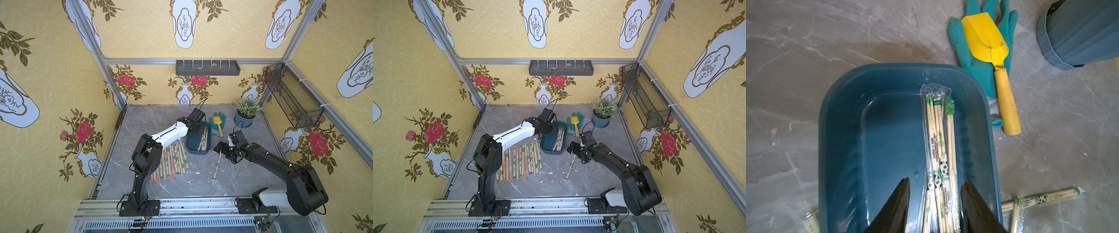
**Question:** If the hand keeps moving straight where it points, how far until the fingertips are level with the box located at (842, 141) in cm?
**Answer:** 5 centimeters ahead.

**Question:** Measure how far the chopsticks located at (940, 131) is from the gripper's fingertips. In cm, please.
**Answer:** approx 9 centimeters

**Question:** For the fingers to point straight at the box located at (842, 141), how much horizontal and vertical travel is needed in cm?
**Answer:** Approximately 9 centimeters to the left and 0 centimeters up.

